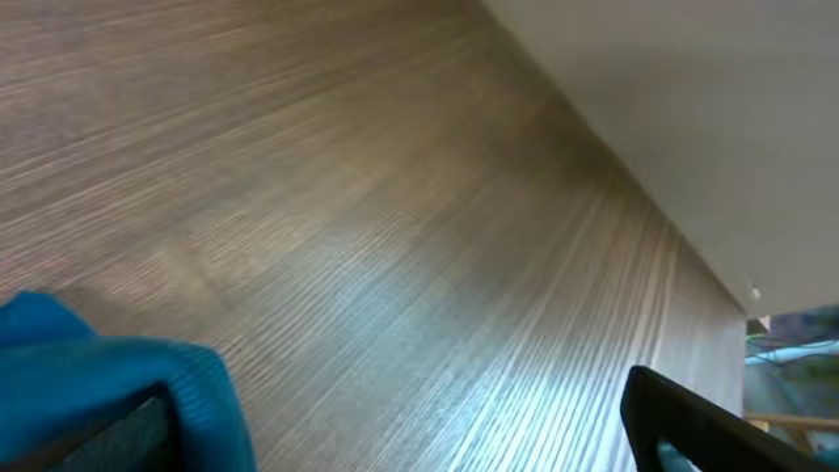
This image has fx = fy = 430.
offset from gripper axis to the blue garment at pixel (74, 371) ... left 14.2 cm and down 5.4 cm
